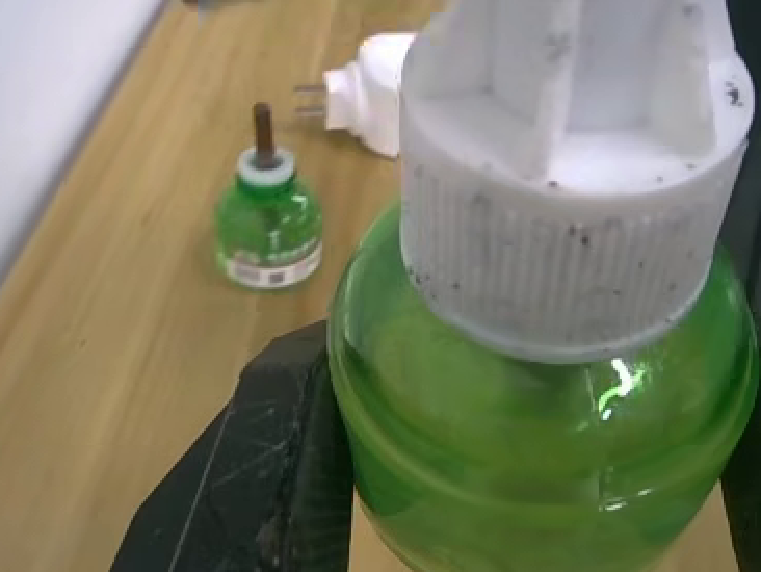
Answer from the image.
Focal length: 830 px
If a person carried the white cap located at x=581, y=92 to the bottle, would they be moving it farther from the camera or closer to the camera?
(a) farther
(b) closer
a
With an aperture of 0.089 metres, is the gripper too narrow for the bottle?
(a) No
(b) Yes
a
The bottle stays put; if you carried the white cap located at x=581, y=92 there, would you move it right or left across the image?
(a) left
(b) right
a
